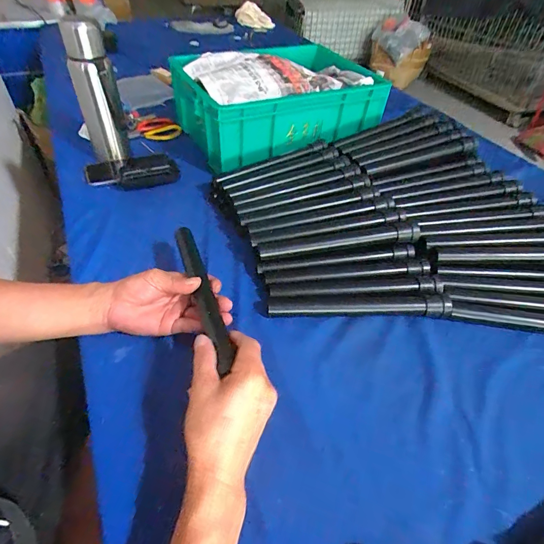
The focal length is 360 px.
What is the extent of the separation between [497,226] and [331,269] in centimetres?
28.8

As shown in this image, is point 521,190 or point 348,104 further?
point 348,104

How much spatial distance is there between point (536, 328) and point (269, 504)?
414 mm

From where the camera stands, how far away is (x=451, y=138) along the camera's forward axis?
2.373 ft

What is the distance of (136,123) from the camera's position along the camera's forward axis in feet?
2.770

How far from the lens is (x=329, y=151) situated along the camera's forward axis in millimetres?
711

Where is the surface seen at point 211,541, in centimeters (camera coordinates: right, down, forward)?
(-4.4, 19.8, 26.4)

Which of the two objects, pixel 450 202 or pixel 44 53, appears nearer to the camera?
pixel 450 202

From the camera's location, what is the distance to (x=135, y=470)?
373mm

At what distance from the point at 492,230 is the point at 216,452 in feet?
1.746

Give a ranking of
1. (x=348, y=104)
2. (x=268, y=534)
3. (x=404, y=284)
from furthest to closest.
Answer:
1. (x=348, y=104)
2. (x=404, y=284)
3. (x=268, y=534)

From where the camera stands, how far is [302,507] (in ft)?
1.108

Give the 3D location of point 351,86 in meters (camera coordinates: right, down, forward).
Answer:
(0.159, -0.369, 0.717)

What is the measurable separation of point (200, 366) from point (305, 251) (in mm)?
258

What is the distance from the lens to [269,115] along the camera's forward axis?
661 millimetres

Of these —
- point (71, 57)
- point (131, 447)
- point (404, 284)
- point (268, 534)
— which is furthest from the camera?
point (71, 57)

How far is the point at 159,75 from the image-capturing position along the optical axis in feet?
3.292

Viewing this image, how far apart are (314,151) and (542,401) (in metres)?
0.541

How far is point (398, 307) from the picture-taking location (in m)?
0.489

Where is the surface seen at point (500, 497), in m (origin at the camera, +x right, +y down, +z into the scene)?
(0.222, 0.220, 0.350)

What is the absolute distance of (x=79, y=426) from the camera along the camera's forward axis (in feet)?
1.570

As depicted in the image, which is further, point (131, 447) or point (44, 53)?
point (44, 53)

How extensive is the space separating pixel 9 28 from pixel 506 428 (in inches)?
71.78
